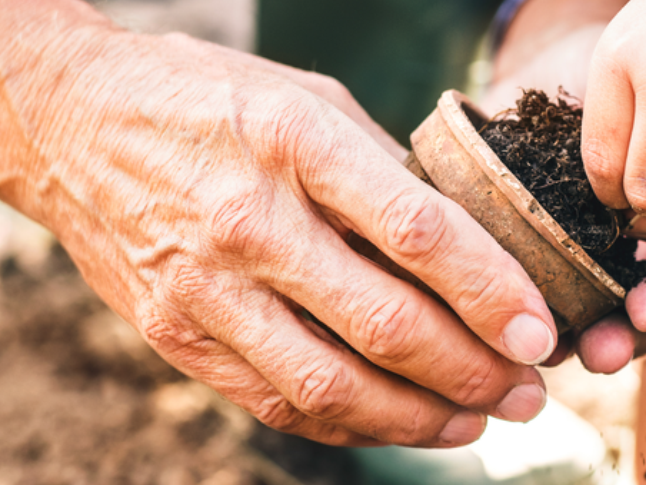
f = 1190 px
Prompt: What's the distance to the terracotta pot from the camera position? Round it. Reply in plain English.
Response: I'd say 32 centimeters.

